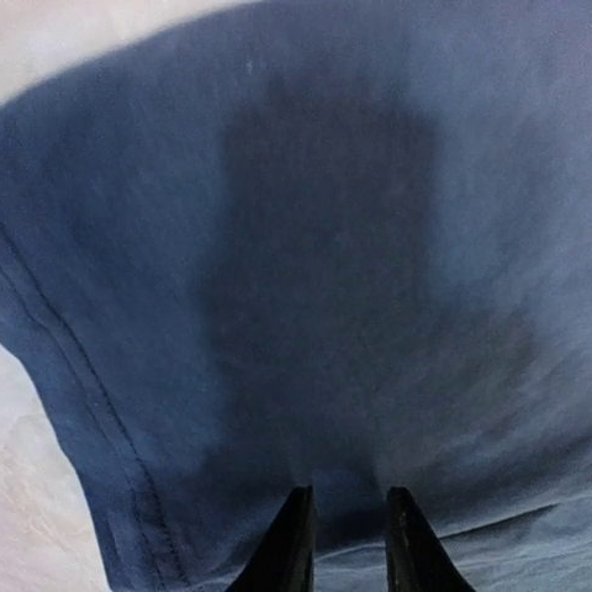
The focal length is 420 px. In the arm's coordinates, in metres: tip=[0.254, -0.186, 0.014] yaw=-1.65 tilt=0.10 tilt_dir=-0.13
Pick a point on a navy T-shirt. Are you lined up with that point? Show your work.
Navy T-shirt: at (355, 249)
Spot straight below the gripper: (349, 484)
Offset right in the picture ~ 0.001 m
Offset up in the picture ~ 0.061 m
Picture right, in the arm's axes = (cos(yaw), sin(yaw)) = (cos(-1.65), sin(-1.65)) = (-0.079, -0.997)
Picture up, in the arm's axes = (-sin(yaw), cos(yaw)) = (0.997, -0.079)
Move = offset right * picture right + offset up * picture up = 0.001 * (-0.079, -0.997) + 0.061 * (0.997, -0.079) = (0.061, -0.006) m
New position = tip + move = (0.254, -0.186) + (0.061, -0.006) = (0.315, -0.192) m
Length of the move = sqrt(0.061**2 + (-0.006)**2) = 0.061 m
Lined up (within 0.02 m)? 0.061 >= 0.02, so no
